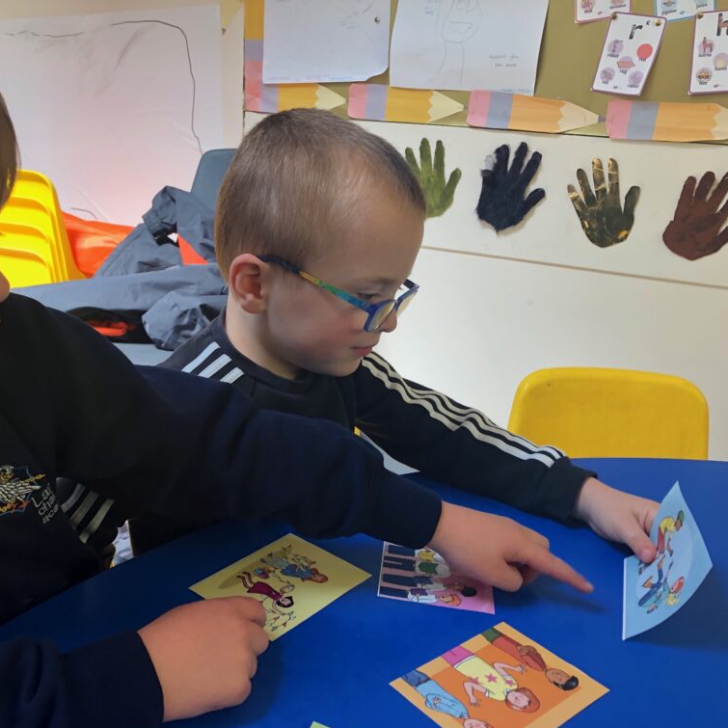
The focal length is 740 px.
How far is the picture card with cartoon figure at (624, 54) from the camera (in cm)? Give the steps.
Edges: (639, 15), (618, 94)
Real span ≈ 20.4 cm
Span in the image = √((639 - 618)² + (94 - 15)²) = 82 px
Depth = focal length × real span / span in the image = 740 × 20.4 / 82 = 184.1 cm
